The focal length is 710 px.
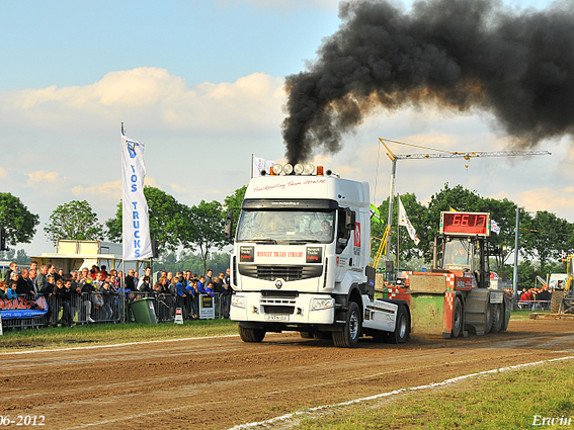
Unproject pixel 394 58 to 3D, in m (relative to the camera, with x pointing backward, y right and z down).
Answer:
(-19.79, 2.99, -4.37)

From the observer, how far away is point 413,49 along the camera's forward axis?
19616mm

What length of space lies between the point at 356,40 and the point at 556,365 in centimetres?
1063

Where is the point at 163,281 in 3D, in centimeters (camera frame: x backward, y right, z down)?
(-2480, -429, 232)

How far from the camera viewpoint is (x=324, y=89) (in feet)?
65.6

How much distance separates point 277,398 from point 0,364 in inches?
210

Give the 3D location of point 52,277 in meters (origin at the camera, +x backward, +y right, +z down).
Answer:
(-19.96, -6.55, 1.75)

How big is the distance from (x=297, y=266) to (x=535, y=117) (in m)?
8.21

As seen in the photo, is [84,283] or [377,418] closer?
[377,418]

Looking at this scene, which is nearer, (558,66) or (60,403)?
(60,403)

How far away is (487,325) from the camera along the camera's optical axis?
22.6 meters

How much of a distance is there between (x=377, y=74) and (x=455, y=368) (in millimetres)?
9868

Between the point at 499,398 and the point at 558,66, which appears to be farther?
the point at 558,66

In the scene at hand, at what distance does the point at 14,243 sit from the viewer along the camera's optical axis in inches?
2551

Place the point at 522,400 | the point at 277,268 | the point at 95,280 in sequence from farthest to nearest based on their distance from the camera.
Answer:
the point at 95,280 → the point at 277,268 → the point at 522,400

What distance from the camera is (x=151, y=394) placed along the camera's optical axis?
29.5ft

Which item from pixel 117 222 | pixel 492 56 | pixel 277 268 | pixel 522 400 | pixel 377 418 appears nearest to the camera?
pixel 377 418

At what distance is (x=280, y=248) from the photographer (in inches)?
600

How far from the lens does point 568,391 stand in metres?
9.95

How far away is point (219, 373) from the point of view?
36.7 feet

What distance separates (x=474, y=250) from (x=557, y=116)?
21.5 feet

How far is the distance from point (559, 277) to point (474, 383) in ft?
209

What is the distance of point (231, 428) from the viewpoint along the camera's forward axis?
694cm
